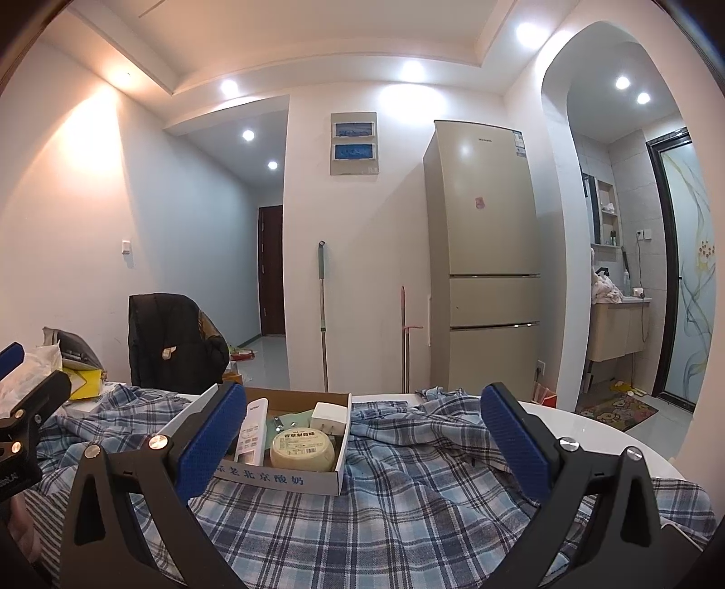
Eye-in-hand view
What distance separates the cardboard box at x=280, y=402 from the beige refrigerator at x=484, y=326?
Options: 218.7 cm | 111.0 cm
111.0 cm
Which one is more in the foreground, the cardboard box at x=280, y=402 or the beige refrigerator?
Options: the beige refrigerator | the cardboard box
the cardboard box
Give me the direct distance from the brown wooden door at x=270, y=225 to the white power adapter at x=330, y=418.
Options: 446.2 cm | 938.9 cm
446.2 cm
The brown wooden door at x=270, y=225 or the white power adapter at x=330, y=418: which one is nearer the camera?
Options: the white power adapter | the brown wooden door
the white power adapter
